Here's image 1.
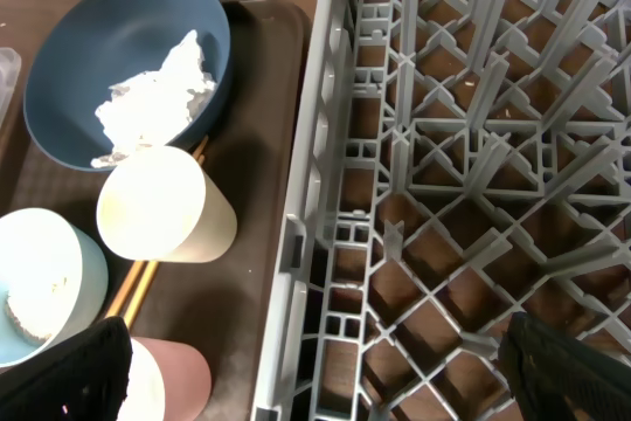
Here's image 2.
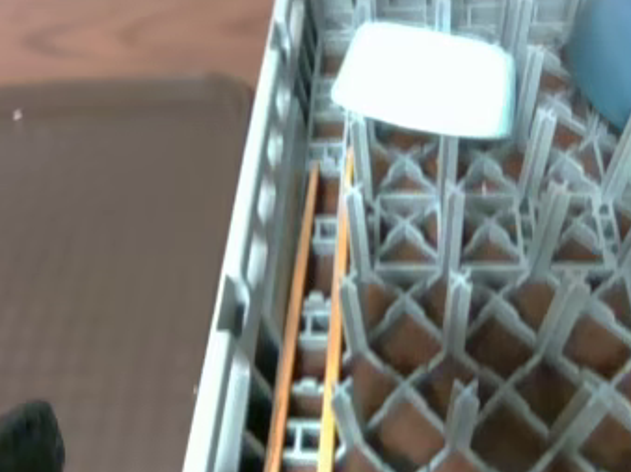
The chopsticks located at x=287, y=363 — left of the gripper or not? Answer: Yes
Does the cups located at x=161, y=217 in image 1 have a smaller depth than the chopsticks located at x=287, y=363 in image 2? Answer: Yes
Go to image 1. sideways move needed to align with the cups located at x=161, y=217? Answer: Left 9.4 cm
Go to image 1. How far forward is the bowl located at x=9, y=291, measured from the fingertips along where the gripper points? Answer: 19.1 cm
